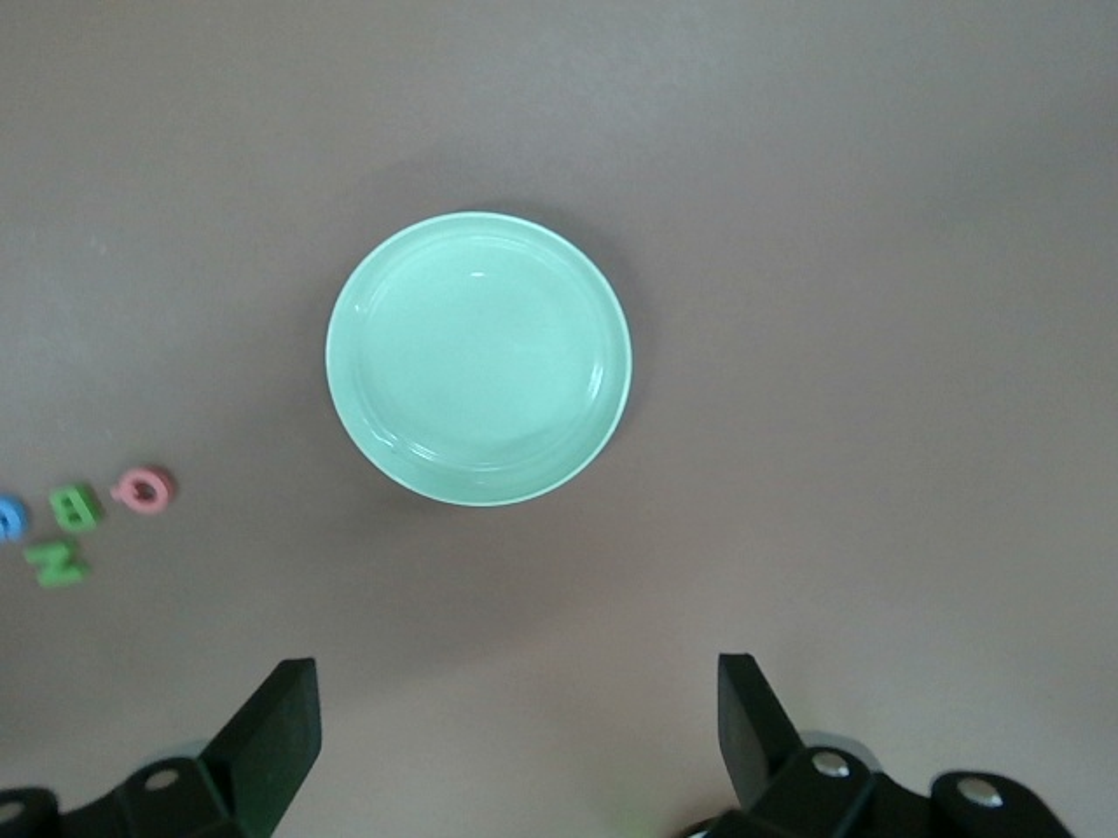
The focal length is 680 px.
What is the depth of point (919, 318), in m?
0.472
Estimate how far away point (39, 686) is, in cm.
53.4
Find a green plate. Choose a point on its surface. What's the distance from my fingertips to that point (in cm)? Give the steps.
Where the fingertips would meet: pixel (518, 667), depth ≈ 16.4 cm
Green plate: pixel (479, 353), depth ≈ 46.0 cm
Ahead = object depth − fingertip depth = 46.0 − 16.4 = 29.6 cm
Right of the fingertips ≈ -4.6 cm
Down from the fingertips ≈ -10.6 cm
Distance = √(ahead² + right² + down²) = √(29.6² + (-4.6)² + (-10.6)²) = 31.8 cm
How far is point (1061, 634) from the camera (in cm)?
57.6
